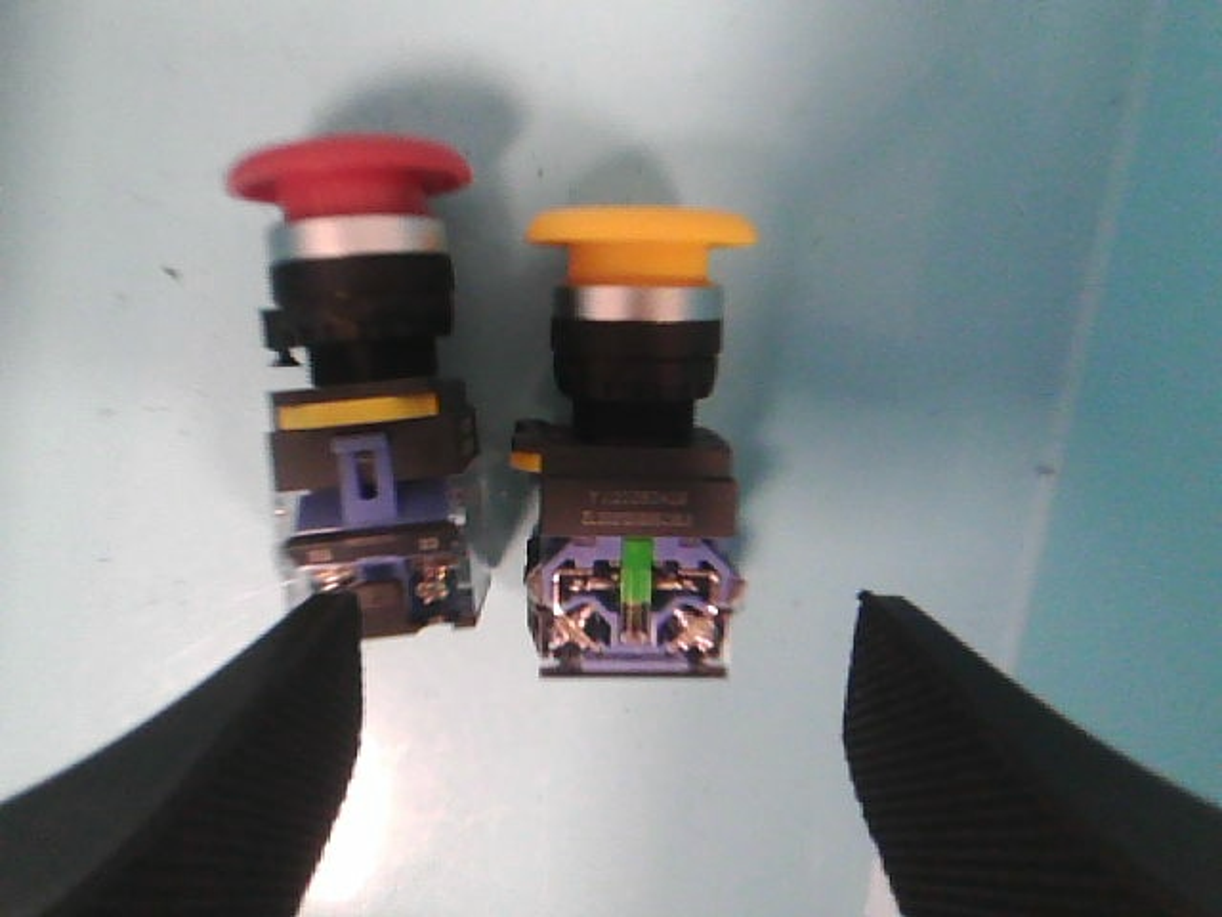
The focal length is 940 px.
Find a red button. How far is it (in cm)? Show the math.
Pixel: (346, 172)
Opposite edges: (227, 182), (469, 169)
Apparent span = sqrt((469 - 227)^2 + (182 - 169)^2) = 242 px
Physical span ≈ 3.9 cm
Distance = focal length * physical span / apparent span = 940 * 3.9 / 242 = 15.1 cm
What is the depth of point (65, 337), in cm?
18.0
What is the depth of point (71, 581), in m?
0.185
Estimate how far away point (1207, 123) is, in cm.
16.0
